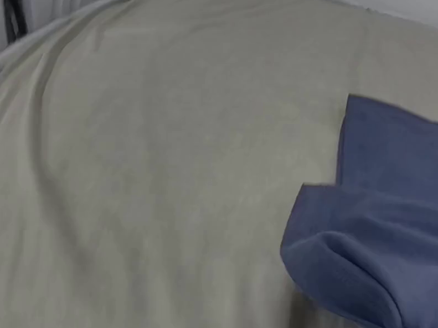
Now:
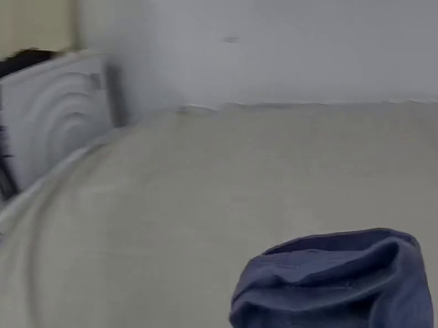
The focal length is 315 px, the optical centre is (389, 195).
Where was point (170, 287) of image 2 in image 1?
[231, 139]
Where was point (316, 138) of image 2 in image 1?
[383, 38]
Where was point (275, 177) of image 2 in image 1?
[348, 59]
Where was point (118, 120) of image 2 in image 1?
out of view
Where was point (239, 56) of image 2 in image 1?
out of view
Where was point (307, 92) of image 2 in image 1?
out of view
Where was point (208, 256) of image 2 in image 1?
[281, 115]
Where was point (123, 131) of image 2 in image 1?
out of view
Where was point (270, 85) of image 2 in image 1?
out of view
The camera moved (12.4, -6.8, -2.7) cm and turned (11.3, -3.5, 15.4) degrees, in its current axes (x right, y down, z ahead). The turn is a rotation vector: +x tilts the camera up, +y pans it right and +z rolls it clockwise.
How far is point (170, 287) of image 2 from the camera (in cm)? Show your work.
Match in image 1: (231, 139)
Lens distortion: too large to triangulate
Depth by eye ≈ 29.9 cm
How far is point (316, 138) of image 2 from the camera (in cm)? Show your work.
Match in image 1: (383, 38)
Lens distortion: too large to triangulate
Depth by eye ≈ 71.4 cm
